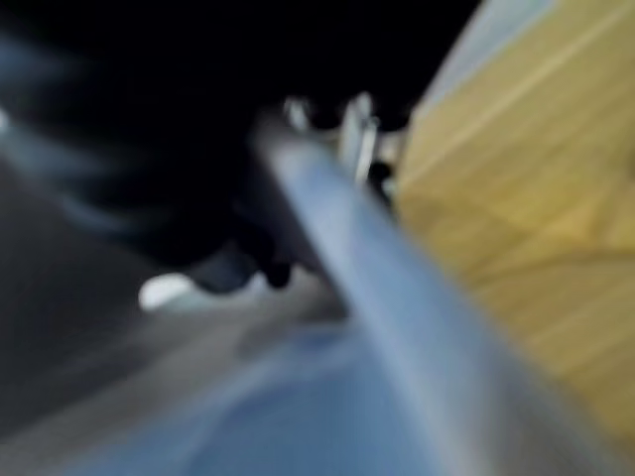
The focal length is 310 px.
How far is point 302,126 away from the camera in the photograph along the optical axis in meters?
0.098

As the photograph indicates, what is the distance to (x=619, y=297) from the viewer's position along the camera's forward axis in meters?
0.183

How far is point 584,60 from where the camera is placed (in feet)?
0.581

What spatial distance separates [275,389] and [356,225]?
7.6 cm

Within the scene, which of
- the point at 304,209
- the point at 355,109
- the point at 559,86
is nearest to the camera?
the point at 304,209

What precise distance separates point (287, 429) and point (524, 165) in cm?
20.4

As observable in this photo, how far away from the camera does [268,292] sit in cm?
16.7

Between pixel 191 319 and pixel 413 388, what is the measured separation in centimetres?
15.5

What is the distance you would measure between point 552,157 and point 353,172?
5.96 inches

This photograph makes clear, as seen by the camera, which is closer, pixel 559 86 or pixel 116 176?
pixel 116 176

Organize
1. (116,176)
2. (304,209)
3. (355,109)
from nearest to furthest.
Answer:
(116,176) → (304,209) → (355,109)

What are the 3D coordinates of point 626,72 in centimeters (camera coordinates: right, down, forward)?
(18.1, -10.1, 17.0)

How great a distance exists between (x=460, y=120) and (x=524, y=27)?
0.198ft

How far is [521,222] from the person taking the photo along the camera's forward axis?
19.6 centimetres

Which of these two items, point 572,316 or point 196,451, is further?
point 572,316

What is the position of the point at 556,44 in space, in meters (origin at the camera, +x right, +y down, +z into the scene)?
(0.148, -0.122, 0.181)

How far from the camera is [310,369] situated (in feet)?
0.364

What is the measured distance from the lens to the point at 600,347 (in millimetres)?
188

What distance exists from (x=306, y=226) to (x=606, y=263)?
206mm

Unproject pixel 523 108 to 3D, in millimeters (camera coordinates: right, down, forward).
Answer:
(134, -88, 190)

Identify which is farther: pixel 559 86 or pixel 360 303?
pixel 559 86

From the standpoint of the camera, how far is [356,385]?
7.7cm

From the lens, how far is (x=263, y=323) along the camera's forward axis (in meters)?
0.155
